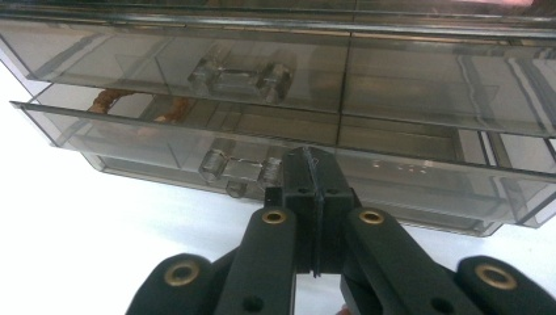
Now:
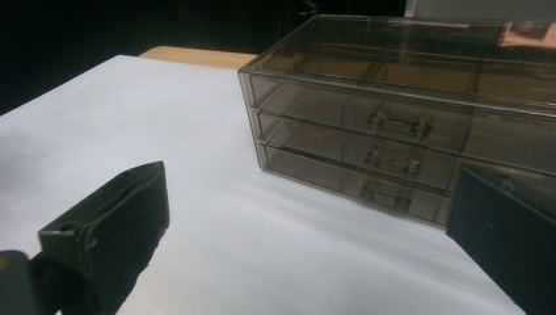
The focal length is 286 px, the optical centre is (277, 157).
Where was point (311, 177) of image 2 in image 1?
[164, 172]
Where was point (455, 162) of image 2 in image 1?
[339, 126]
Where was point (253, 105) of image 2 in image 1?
[30, 77]
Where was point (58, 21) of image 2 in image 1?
out of view
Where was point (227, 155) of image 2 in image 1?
[50, 156]
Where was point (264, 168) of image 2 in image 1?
[101, 169]
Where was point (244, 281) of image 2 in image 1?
out of view
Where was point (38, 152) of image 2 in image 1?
out of view
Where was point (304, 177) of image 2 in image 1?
[156, 174]
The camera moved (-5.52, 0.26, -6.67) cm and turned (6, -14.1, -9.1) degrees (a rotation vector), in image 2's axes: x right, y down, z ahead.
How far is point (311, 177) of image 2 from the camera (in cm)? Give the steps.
Same point in image 1: (164, 172)
Lens distortion: small
Corrected for the turn = (164, 172) rotated by (-6, 14.1, 9.1) degrees = (236, 189)
Disparity in x = 236 - 311 = -75 px
Pixels from centre = 236 - 277 = -41 px
Depth = (focal length * move right - pixels from centre * move ahead) / disparity = (286 * (-5.52) - (-41) * (-6.67)) / (-75) = (-1578.72 - 273.47) / (-75) = -1852.19 / (-75) = 24.7 cm
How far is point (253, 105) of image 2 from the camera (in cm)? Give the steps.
Same point in image 1: (30, 77)
Lens distortion: small
Corrected for the turn = (30, 77) rotated by (-6, 14.1, 9.1) degrees = (147, 91)
Disparity in x = 147 - 253 = -106 px
Pixels from centre = 147 - 277 = -130 px
Depth = (focal length * move right - pixels from centre * move ahead) / disparity = (286 * (-5.52) - (-130) * (-6.67)) / (-106) = (-1578.72 - 867.1) / (-106) = -2445.82 / (-106) = 23.1 cm
